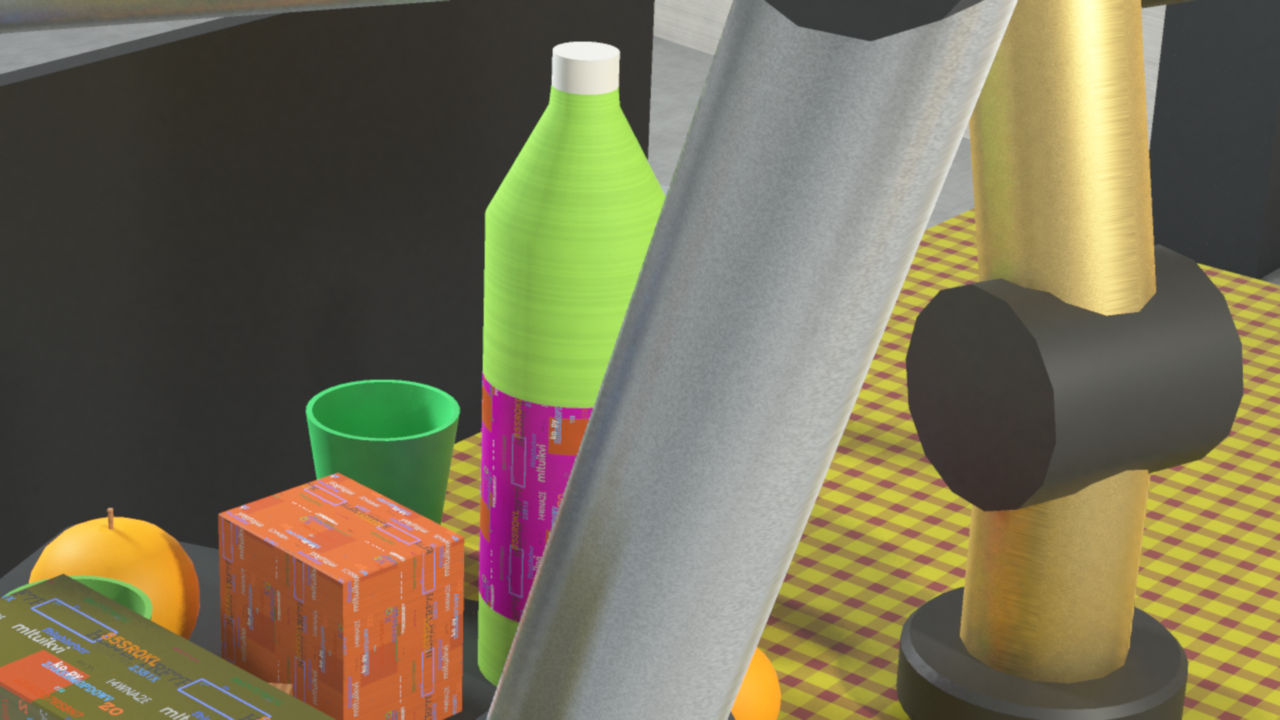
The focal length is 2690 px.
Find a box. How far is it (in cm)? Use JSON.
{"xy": [345, 601], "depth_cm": 120.0}
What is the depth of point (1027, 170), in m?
1.188
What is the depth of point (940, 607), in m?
1.323
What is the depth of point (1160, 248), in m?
1.255
